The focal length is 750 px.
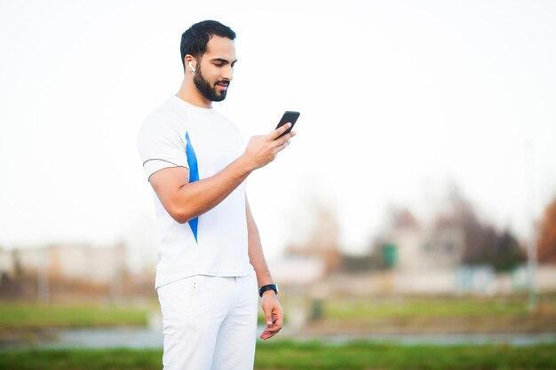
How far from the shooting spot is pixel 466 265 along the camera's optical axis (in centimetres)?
5816

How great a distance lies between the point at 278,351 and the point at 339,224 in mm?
52745

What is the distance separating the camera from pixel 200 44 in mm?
2684

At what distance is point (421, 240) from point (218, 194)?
64468 millimetres

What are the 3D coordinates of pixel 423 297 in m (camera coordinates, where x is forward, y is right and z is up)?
(44.62, 8.69, -6.75)

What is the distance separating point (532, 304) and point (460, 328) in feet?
28.7

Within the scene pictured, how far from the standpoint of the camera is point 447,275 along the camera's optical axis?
54125mm

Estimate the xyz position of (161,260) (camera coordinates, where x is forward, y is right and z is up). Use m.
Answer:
(2.64, -0.41, -0.27)

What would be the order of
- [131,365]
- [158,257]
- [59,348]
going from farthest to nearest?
1. [59,348]
2. [131,365]
3. [158,257]

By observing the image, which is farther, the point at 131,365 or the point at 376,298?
the point at 376,298

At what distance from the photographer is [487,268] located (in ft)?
180

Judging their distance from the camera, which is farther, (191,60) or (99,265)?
(99,265)

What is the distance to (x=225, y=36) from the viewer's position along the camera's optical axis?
271 cm

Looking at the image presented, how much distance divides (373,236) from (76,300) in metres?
26.3

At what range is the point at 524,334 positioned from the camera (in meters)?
18.1

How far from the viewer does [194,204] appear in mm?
2434

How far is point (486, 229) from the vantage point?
60.8 meters

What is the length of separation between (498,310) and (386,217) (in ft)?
129

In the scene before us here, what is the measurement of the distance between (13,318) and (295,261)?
74.5 feet

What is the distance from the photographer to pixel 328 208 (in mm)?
63906

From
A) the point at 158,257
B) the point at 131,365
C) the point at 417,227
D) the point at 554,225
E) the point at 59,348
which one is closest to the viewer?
the point at 158,257

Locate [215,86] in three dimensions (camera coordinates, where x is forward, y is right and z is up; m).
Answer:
(2.68, -0.23, 0.35)

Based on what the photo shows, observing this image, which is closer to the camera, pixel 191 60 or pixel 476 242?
pixel 191 60
